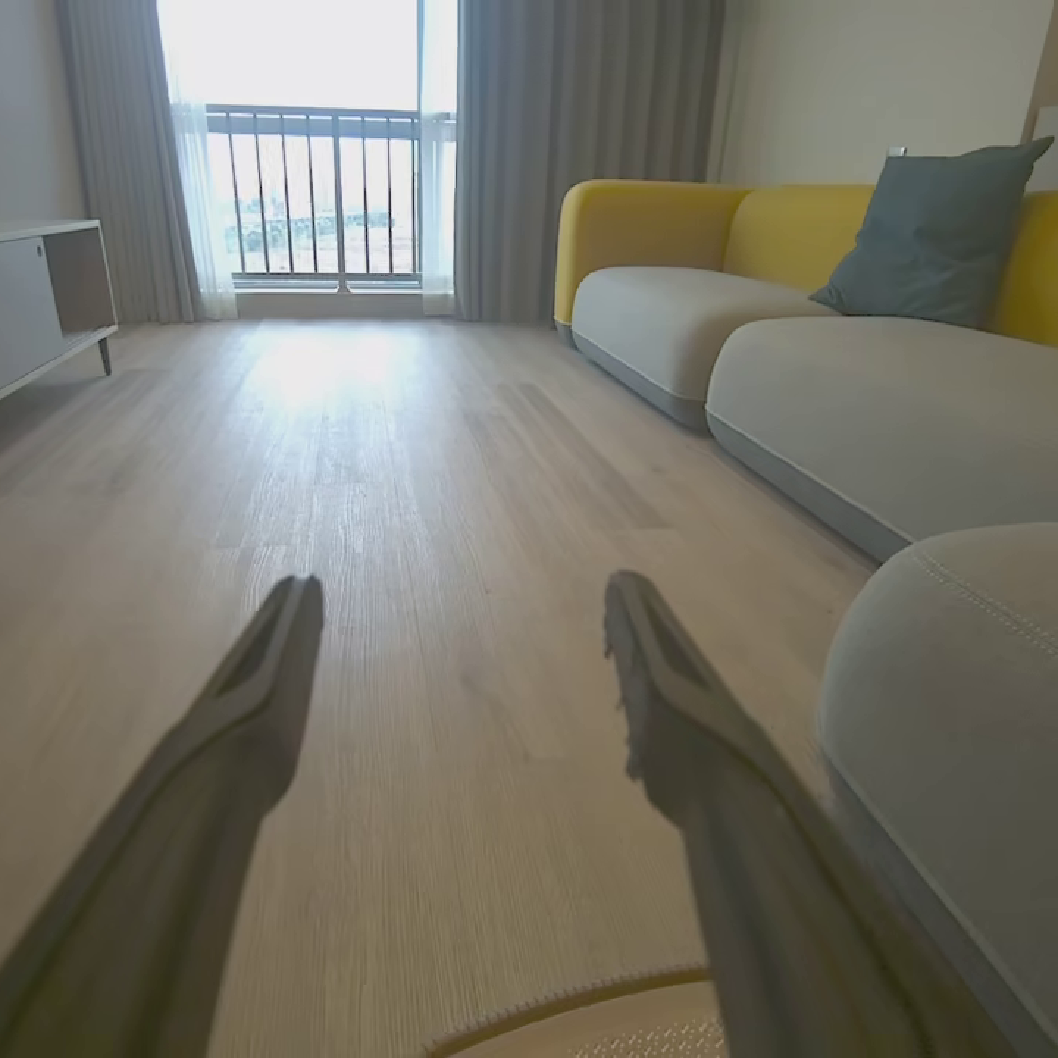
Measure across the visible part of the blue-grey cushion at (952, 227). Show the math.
Real size ≈ 35.4 cm
Edges: (872, 200), (1011, 248)
Size in the image = √((1011 − 872)² + (248 − 200)²) = 147 px
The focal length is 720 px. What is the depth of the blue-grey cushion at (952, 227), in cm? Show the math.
Depth = focal length × real size / size in the image = 720 × 35.4 / 147 = 173.4 cm
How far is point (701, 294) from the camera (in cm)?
194.2
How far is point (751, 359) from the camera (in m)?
1.589
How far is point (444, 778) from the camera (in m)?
0.806
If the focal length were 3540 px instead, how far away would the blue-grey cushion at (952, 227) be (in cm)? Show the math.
Depth = focal length × real size / size in the image = 3540 × 35.4 / 147 = 852.5 cm
